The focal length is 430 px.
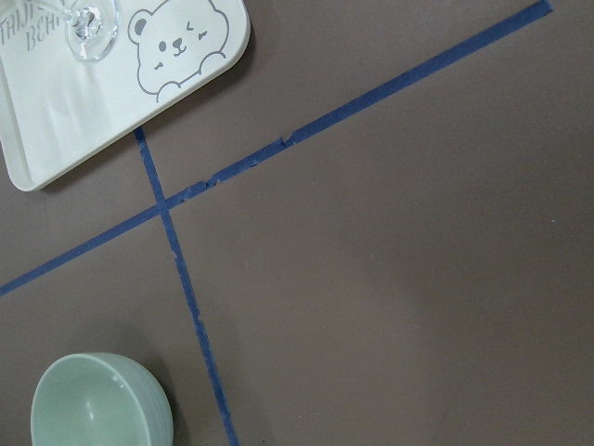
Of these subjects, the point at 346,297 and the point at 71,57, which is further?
the point at 71,57

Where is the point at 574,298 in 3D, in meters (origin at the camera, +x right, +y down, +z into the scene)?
(0.166, 0.046, 0.256)

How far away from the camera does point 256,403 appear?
0.343 meters

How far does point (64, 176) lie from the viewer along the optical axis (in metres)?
0.435

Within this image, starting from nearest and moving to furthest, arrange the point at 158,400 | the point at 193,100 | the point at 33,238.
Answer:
the point at 158,400 → the point at 193,100 → the point at 33,238

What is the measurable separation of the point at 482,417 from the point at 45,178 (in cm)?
43.5

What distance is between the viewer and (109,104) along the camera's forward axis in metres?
0.407

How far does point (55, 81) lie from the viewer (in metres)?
0.439

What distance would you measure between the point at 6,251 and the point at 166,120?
0.835 feet

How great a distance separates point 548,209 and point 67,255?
42.4 centimetres

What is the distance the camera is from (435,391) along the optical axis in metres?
0.288

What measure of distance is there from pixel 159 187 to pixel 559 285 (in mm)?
317

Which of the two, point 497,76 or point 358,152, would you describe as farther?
point 358,152

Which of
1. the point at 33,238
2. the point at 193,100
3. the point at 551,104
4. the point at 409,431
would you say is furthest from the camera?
the point at 33,238

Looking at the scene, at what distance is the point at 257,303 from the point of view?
34.4 centimetres

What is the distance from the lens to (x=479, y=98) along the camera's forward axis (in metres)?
0.278

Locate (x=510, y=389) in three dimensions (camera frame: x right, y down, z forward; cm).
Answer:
(13.4, 10.6, 27.0)

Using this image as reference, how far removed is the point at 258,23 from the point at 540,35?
20.3 centimetres

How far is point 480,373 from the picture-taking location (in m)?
0.277

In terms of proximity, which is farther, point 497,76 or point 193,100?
point 193,100

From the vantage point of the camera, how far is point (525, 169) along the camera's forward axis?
267 millimetres

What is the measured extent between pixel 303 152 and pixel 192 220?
4.58 inches

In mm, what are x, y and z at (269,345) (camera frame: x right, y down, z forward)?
(-23, 97, 339)
